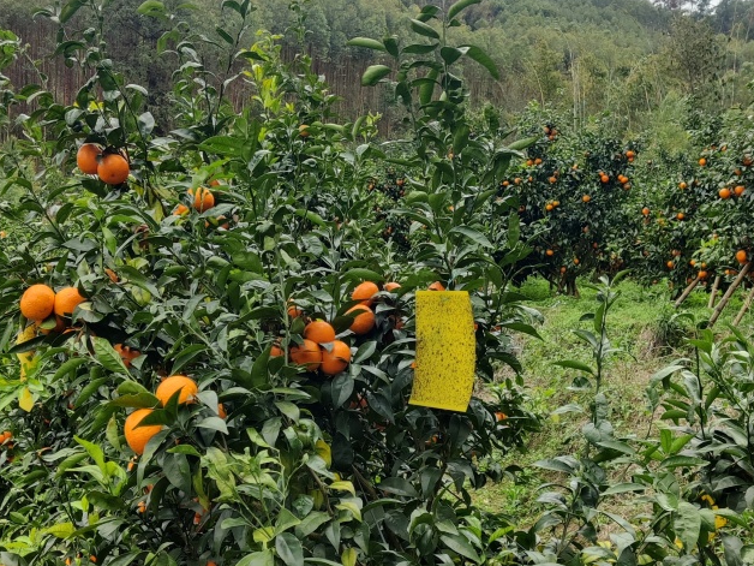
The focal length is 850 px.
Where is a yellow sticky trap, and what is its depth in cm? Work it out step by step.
Location: (443, 350)
Opposite edges: (443, 407), (444, 291)
Span in pixels = √((444 − 443)² + (407 − 291)²) = 116 px
True span ≈ 23.2 cm
Depth = focal length × true span ÷ span in pixels = 850 × 23.2 ÷ 116 = 170.0 cm
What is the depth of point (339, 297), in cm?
180.2
